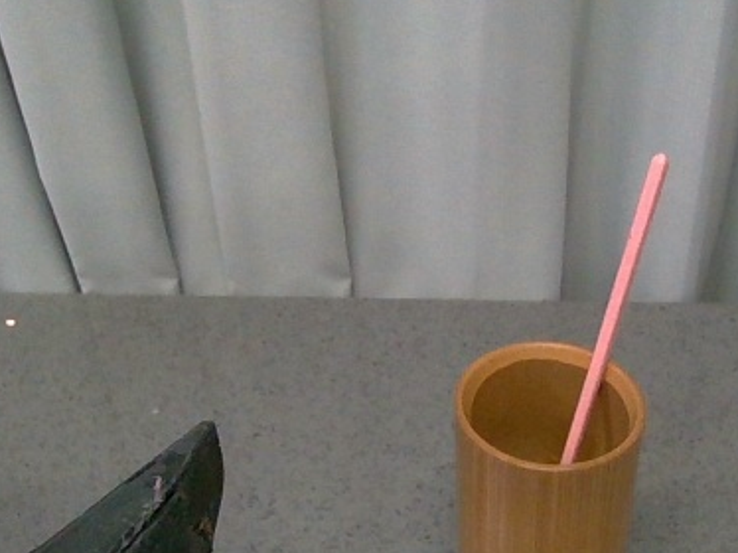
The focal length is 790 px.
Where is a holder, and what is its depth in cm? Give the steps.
Position in the image: (547, 520)
Edge pixels: (458, 501), (630, 501)
Size in pixels = 630 - 458 = 172 px
Physical size ≈ 7.4 cm
Depth = focal length * physical size / size in pixels = 790 * 7.4 / 172 = 34.0 cm
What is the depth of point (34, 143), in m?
0.559
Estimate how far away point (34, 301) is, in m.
0.633
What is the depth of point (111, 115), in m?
0.558
